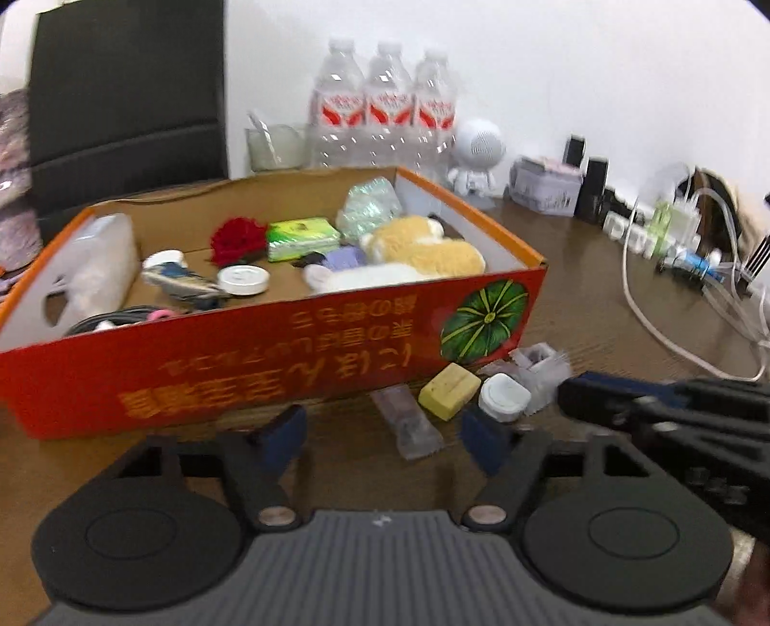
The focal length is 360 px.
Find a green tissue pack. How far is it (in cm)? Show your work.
Pixel: (301, 239)
Endpoints: (268, 243), (340, 234)
Span in pixels = √((340 − 268)² + (243 − 234)²) = 73 px
True span ≈ 6.5 cm
Distance = focal length × true span / span in pixels = 360 × 6.5 / 73 = 32.1 cm
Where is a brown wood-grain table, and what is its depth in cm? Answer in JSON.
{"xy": [578, 288], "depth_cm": 32.3}
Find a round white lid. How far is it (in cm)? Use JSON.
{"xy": [242, 280], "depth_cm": 25.6}
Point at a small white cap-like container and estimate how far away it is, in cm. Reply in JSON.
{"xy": [505, 397], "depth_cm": 18.6}
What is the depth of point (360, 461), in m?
0.162
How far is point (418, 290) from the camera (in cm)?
16.3
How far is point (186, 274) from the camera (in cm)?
23.6
